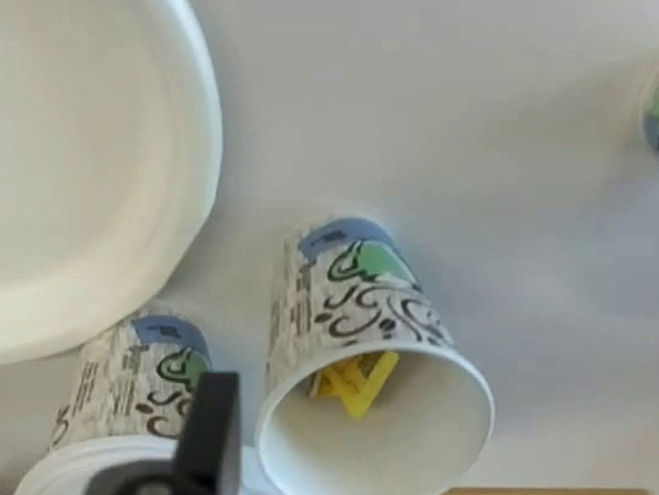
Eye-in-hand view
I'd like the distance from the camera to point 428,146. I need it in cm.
Around 39.0 centimetres.
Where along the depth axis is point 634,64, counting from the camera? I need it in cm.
Around 38.0 centimetres.
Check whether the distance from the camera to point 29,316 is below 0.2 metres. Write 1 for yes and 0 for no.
0
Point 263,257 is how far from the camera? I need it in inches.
Around 16.1 inches.
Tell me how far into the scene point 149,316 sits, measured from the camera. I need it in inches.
Around 15.8 inches.
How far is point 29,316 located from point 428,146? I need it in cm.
Around 19.1 centimetres.
